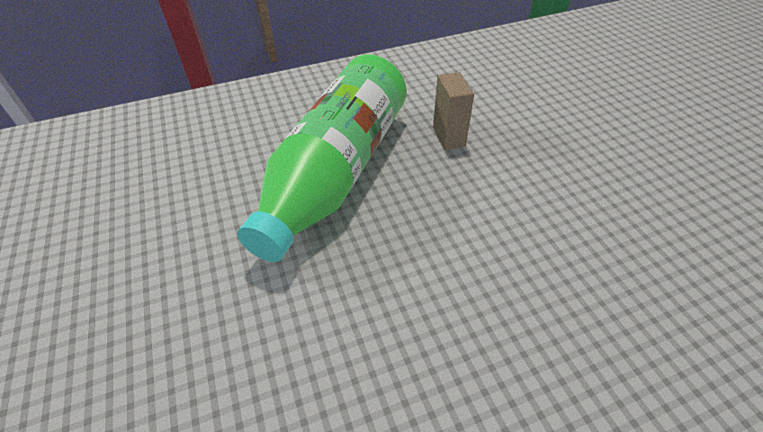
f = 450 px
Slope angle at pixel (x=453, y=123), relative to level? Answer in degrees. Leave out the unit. 90
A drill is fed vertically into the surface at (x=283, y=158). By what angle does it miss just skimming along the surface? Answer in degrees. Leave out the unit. 62
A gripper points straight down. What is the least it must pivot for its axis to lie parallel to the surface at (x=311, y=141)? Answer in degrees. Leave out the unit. 83
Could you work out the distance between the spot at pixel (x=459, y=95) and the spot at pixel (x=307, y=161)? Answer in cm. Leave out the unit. 12.5
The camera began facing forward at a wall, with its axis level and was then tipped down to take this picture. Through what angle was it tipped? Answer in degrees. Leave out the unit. 48
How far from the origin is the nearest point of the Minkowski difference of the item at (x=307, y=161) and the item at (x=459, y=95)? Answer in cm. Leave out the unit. 2.5
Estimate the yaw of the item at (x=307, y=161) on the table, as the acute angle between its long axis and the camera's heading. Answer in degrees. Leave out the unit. 22
